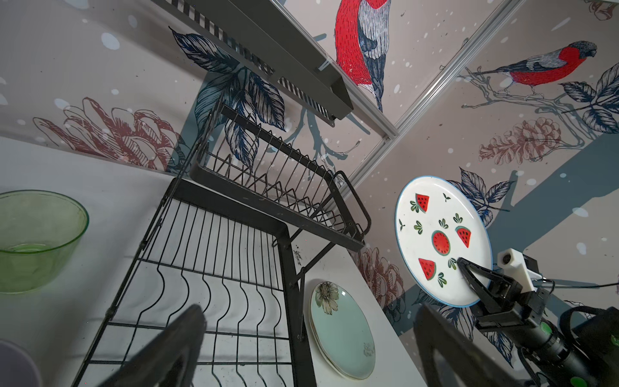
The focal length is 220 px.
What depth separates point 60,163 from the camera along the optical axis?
38.1 centimetres

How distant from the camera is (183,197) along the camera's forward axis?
1.502 feet

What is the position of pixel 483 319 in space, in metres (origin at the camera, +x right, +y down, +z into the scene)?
(0.281, 0.195, 0.348)

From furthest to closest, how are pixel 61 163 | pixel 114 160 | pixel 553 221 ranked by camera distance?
1. pixel 553 221
2. pixel 114 160
3. pixel 61 163

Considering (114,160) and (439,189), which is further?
(114,160)

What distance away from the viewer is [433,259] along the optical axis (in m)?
0.36

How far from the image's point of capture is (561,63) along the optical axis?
0.57 m

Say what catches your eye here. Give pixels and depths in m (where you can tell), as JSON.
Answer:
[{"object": "lilac bowl", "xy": [13, 365]}, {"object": "watermelon plate", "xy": [439, 237], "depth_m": 0.378}, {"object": "pale green plate", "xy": [342, 331], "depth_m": 0.520}, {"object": "green tumbler", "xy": [33, 241]}]

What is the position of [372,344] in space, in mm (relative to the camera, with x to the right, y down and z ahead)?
(155, 351, 525)

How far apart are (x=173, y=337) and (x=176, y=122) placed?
53.6cm

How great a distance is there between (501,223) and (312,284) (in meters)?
0.53

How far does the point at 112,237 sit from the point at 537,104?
3.293 ft

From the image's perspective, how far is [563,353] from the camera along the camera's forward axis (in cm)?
30.1

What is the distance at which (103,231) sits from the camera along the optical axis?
351 millimetres

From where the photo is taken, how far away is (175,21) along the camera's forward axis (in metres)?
0.40

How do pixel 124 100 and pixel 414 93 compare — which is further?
pixel 414 93

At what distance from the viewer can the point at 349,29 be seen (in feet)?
1.79

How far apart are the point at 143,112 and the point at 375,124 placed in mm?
675
